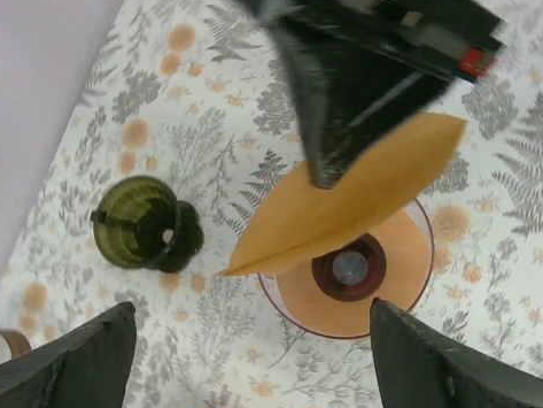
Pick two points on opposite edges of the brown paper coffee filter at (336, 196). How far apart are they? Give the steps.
Actual size ≈ 12.5 cm
Edges: (234, 248), (462, 134)
Apparent size = √((462 - 234)² + (248 - 134)²) = 255 px
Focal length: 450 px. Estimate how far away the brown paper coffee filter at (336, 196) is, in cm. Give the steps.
Depth = focal length · actual size / apparent size = 450 · 12.5 / 255 = 22.1 cm
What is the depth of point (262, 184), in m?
0.547
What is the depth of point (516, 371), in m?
0.089
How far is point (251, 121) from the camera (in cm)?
56.4
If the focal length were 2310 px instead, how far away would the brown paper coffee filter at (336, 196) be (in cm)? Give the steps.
Depth = focal length · actual size / apparent size = 2310 · 12.5 / 255 = 113.2 cm
